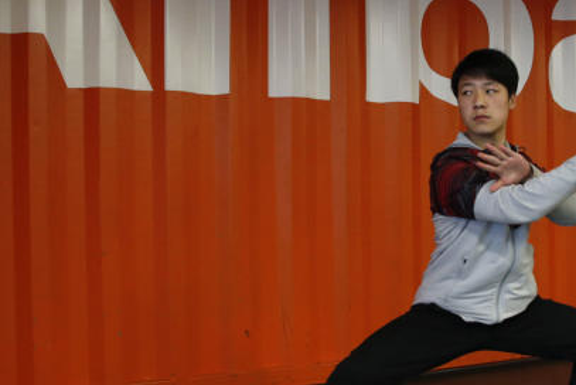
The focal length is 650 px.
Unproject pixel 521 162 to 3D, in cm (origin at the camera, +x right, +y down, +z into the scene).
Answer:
(64, -8, 170)

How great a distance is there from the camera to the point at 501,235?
196 centimetres

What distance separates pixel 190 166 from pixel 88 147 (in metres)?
0.44

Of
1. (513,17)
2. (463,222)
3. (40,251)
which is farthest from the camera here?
(513,17)

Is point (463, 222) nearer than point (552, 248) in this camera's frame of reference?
Yes

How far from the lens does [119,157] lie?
10.5 feet

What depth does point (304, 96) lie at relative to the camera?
3390 millimetres

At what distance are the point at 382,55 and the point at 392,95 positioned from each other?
0.71ft

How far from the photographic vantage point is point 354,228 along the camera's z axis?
3.44 metres

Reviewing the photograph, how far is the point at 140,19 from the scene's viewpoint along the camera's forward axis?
10.5 ft

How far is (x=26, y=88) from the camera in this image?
3.11 m

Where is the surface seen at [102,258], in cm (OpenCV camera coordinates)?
(-81, 30, 316)

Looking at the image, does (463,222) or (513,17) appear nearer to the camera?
(463,222)

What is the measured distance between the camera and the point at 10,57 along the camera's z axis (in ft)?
10.2

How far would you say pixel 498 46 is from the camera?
3.64m

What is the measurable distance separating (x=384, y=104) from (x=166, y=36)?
1134 millimetres

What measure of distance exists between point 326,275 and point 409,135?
0.88 meters

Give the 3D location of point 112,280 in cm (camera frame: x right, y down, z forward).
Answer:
(-77, 41, 317)

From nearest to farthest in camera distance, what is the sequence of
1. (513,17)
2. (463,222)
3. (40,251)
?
(463,222), (40,251), (513,17)

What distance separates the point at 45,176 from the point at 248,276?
1.00 meters

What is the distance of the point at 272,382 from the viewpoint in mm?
3322

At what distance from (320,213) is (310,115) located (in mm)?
505

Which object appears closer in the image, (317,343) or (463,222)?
(463,222)
